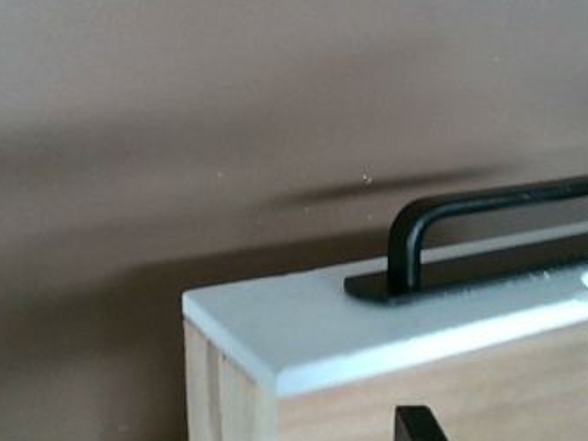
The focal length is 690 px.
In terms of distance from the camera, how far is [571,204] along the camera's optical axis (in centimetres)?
54.2

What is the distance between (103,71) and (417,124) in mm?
209

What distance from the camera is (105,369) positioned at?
38.5 cm

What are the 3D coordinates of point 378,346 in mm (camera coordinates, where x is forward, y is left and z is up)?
(247, -29, -43)

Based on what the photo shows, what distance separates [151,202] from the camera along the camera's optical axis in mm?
372

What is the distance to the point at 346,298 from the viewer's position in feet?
0.946

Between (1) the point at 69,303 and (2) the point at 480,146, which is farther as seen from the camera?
(2) the point at 480,146

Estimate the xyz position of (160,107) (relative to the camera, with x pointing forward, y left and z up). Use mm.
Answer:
(360, 72, 61)

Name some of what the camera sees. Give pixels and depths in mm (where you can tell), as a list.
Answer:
- handle (535, 222)
- panel (463, 309): 276 mm

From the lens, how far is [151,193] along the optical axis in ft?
1.214

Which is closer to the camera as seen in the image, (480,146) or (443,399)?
(443,399)

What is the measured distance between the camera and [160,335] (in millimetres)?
398

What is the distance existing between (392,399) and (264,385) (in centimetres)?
11.8

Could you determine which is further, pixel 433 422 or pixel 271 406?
pixel 271 406

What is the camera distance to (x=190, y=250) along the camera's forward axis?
15.47 inches

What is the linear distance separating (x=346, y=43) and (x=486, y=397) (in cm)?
21.1

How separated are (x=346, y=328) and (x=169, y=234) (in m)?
0.154

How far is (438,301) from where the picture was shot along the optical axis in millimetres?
284
